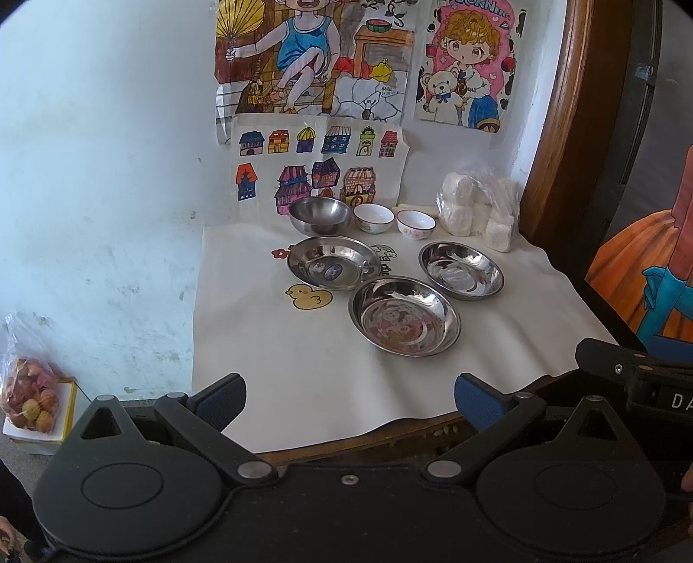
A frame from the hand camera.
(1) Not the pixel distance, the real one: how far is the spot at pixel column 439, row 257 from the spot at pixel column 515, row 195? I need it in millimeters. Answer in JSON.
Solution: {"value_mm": 281}
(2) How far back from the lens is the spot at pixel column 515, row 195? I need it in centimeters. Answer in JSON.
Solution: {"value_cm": 67.5}
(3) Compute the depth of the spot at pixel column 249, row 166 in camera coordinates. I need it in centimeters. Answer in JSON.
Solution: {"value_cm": 59.2}
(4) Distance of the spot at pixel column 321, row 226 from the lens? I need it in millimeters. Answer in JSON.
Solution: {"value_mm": 596}
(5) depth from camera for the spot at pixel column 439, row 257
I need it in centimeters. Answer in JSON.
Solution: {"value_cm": 61.8}
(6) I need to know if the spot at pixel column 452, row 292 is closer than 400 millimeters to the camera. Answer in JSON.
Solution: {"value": false}
